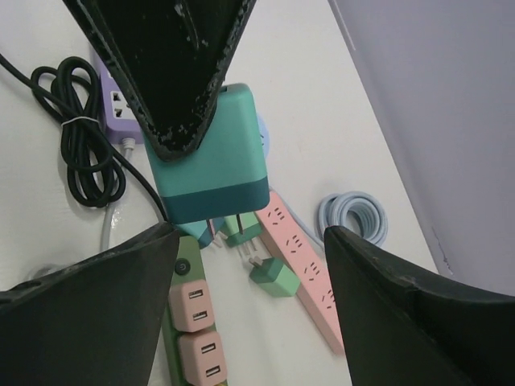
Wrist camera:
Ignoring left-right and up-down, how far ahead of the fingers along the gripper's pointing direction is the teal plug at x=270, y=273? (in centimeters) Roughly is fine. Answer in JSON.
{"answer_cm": 7}
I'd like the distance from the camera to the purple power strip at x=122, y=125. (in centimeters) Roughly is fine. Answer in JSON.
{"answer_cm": 33}
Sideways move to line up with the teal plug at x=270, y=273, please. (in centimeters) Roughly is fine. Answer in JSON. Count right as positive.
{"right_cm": 2}
